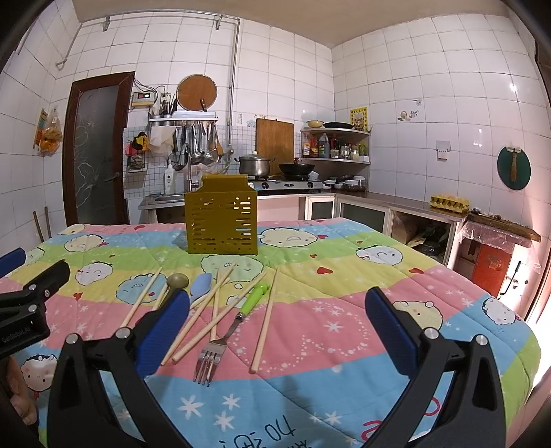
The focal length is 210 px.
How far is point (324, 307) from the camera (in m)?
0.256
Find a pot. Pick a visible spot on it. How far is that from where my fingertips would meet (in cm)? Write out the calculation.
Where the fingertips would meet: at (278, 284), depth ≈ 12.9 cm
Pot: at (255, 165), depth ≈ 156.0 cm
Forward = object depth − fingertip depth = 156.0 − 12.9 = 143.1 cm
Right of the fingertips ≈ -15.9 cm
Down from the fingertips ≈ -49.3 cm
Distance = √(forward² + right² + down²) = √(143.1² + (-15.9)² + (-49.3)²) = 152.2 cm
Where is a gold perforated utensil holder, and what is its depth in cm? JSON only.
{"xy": [222, 224], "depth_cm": 42.4}
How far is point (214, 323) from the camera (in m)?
0.220
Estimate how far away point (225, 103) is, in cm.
167.4
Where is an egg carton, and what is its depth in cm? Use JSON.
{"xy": [449, 202], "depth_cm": 114.1}
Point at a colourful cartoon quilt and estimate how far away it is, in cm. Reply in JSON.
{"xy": [344, 327], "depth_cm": 21.4}
